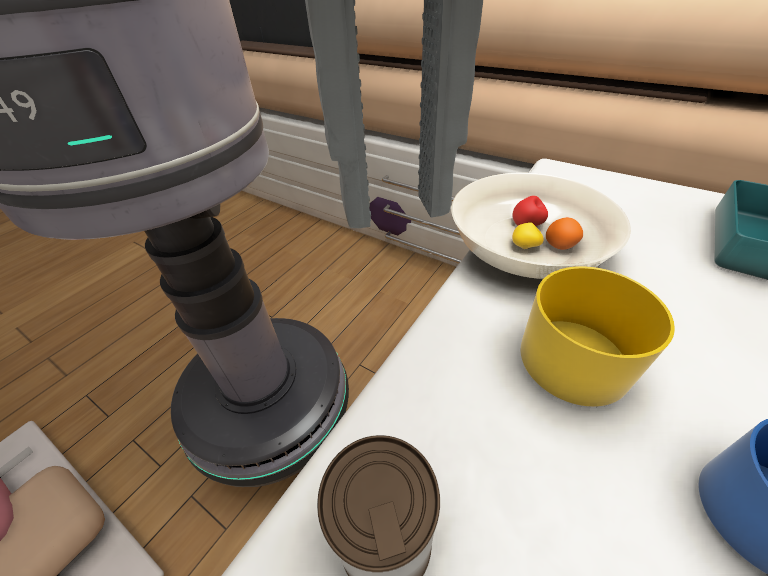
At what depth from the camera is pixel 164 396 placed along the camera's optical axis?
46.64 inches

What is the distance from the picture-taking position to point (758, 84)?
2.809ft

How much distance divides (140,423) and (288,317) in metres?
0.56

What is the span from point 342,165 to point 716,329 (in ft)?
1.50

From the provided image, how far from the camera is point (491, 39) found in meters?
1.07

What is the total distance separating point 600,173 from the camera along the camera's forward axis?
65.7cm

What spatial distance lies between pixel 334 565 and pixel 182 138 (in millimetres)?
421

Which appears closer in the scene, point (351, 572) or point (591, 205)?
point (351, 572)

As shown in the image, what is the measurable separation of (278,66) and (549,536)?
175.4cm

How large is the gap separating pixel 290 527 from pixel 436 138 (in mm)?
291

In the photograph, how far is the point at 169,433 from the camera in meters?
1.09

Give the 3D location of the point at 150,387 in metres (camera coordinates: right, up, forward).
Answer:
(-0.775, -0.330, 1.212)

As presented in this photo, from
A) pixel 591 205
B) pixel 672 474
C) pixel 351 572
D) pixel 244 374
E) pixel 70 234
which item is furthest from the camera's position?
pixel 244 374

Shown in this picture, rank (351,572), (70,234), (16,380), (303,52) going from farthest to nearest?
(303,52) > (16,380) > (70,234) > (351,572)

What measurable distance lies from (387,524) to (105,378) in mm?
1431

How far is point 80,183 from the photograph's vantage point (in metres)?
0.37

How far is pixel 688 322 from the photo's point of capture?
15.92 inches

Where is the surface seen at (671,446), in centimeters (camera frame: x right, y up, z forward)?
(24.4, -13.4, 31.0)

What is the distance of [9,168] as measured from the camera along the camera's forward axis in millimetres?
351

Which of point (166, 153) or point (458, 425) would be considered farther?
point (166, 153)

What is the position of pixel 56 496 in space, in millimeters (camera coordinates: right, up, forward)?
(-778, -495, 867)

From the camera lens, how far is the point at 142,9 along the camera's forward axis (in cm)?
32.2

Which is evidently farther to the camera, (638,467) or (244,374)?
(244,374)
